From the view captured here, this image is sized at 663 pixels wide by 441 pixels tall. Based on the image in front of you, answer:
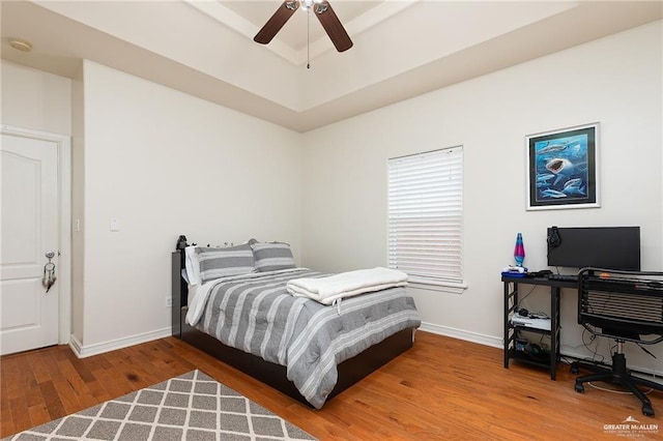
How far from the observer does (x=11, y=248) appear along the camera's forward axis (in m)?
3.01

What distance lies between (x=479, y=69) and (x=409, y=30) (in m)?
0.82

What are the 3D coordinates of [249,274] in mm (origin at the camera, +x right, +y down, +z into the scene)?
(-889, 587, 3395)

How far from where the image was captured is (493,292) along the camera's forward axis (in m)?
3.22

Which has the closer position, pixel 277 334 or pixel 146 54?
pixel 277 334

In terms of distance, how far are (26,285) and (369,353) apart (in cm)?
337

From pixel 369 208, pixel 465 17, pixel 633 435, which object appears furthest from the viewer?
pixel 369 208

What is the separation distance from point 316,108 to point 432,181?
179 cm

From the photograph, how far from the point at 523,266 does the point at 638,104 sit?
1.59 m

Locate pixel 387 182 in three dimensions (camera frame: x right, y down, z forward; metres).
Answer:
(0.73, -0.49, 4.07)

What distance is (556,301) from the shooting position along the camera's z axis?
2.56 m

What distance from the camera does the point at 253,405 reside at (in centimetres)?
212

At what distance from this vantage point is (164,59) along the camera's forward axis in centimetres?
303

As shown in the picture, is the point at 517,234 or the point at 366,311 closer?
the point at 366,311

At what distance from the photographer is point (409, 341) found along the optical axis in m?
3.16

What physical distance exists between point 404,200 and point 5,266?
4.17 m

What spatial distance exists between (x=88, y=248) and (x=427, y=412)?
3248 millimetres

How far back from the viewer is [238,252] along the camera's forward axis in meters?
3.56

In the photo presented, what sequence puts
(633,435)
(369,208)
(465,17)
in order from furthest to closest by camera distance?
(369,208) > (465,17) > (633,435)

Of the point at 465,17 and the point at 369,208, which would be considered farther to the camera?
the point at 369,208

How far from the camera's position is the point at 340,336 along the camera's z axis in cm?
221

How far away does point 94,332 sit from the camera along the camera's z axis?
3018 millimetres

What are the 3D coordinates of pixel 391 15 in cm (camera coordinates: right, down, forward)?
(58, -199, 304)
